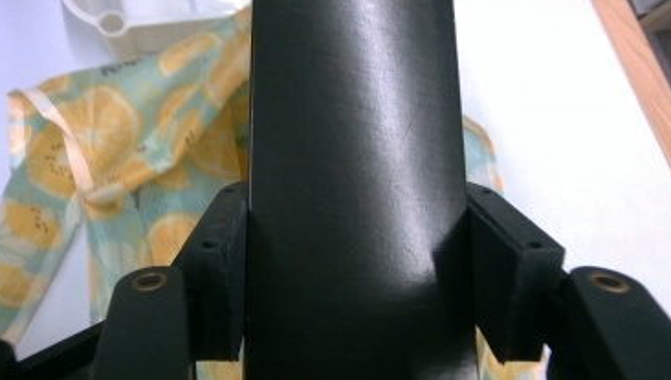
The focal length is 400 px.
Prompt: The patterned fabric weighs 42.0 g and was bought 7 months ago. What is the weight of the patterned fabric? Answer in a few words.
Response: 42.0 g

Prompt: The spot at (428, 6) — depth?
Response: roughly 9.7 centimetres

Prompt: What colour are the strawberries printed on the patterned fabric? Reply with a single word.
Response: Oranges

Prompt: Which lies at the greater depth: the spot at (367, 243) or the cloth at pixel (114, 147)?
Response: the cloth at pixel (114, 147)

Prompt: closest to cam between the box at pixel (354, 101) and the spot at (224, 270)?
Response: the spot at (224, 270)

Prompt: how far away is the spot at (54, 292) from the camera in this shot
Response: roughly 20.7 centimetres

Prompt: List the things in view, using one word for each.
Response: Gripper, box, fabric, container, table

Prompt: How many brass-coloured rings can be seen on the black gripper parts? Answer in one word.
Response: Two

